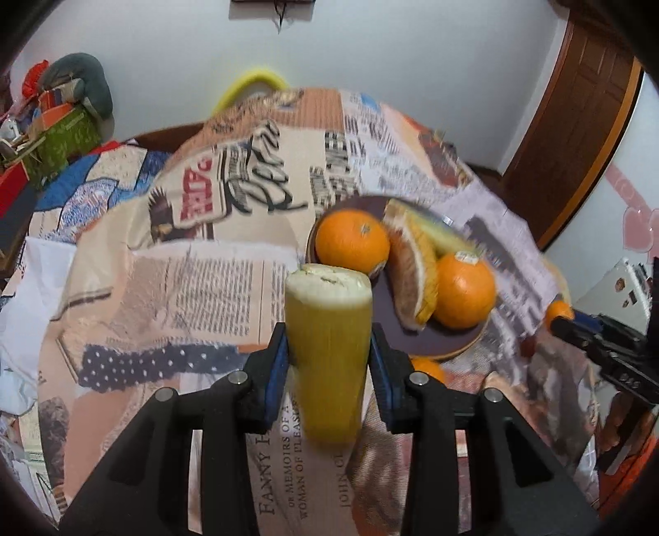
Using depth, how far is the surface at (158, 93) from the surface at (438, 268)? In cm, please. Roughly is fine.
roughly 154 cm

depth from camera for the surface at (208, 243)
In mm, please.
Somewhere near 211 mm.

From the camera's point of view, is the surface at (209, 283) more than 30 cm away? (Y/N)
N.

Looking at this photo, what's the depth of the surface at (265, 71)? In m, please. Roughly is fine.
Depth: 1.00 m.

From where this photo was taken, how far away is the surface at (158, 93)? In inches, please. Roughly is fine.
Around 35 in.

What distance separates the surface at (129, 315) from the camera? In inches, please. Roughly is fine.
7 in from the camera.

